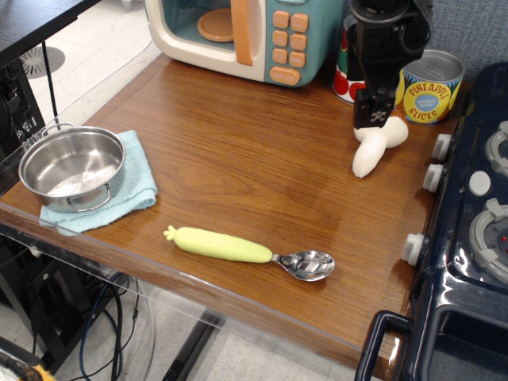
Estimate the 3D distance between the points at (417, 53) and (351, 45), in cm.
6.5
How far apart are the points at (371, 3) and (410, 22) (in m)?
0.032
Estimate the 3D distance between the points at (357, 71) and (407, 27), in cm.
10.0
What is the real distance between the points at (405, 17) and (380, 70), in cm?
4.4
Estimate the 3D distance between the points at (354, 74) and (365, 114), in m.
0.072
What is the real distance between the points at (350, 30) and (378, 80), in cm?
7.2
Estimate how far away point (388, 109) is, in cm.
38.2
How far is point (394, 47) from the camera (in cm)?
35.8
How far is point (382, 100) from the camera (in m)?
0.354
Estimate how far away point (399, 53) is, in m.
0.364
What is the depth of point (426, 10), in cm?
33.5
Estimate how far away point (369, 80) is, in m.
0.363
